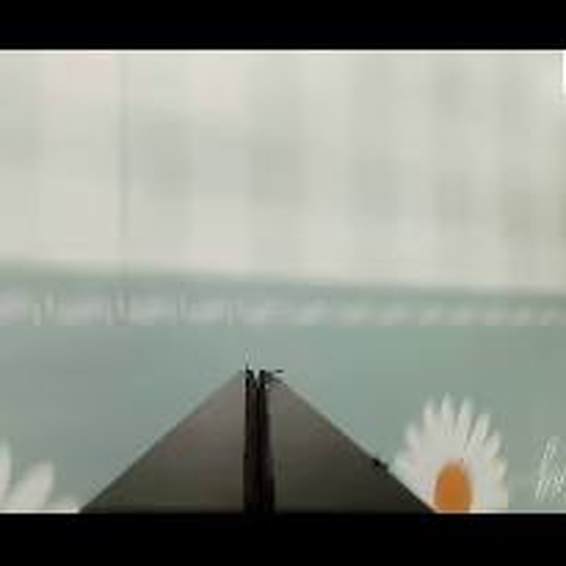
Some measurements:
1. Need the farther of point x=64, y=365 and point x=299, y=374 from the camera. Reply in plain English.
That's point x=299, y=374.
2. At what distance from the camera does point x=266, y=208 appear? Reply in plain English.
Maybe 37.4 centimetres.
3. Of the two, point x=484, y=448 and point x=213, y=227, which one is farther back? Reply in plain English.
Probably point x=484, y=448.
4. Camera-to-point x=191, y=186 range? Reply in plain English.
34.6 centimetres from the camera.
